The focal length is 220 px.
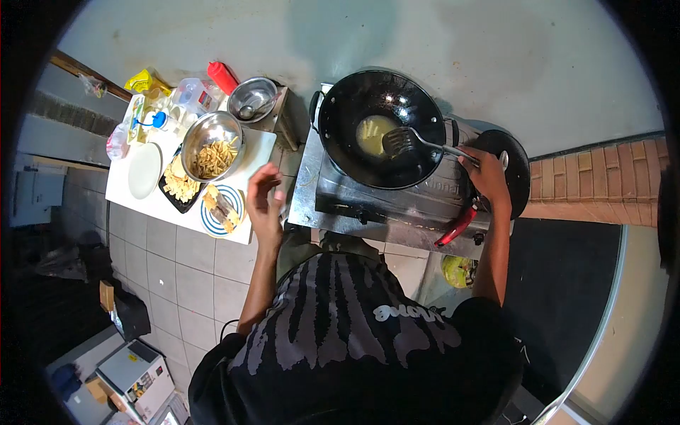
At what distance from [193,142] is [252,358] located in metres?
0.643

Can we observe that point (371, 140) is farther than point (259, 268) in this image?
Yes

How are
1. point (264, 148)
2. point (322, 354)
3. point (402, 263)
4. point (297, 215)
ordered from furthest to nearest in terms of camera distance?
point (402, 263) > point (297, 215) > point (264, 148) > point (322, 354)

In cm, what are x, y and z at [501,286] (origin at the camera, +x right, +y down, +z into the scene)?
(31.9, 13.6, 34.0)

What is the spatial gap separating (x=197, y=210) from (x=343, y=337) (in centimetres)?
71.7

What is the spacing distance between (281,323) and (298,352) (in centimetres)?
6.0

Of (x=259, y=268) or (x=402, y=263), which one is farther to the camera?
(x=402, y=263)

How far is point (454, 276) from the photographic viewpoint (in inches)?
48.79

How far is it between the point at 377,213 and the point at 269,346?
48.0cm

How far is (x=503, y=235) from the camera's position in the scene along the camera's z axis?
33.4 centimetres

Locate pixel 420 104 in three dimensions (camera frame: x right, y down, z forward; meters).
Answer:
(0.207, -0.309, 0.501)

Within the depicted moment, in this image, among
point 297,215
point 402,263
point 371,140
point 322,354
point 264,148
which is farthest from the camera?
point 402,263

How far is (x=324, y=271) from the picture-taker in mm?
397

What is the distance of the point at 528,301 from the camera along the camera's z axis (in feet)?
3.219

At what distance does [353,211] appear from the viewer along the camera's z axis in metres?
0.615

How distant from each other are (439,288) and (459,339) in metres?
1.373

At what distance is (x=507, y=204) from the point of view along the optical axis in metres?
0.329

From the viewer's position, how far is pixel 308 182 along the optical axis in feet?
2.263

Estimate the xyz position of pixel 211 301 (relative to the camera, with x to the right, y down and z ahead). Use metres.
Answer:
(-1.067, 0.665, 1.439)

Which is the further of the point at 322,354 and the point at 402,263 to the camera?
the point at 402,263

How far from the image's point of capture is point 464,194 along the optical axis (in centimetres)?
58.8

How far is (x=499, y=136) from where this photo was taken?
554 mm

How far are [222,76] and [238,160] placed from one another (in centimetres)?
35.6
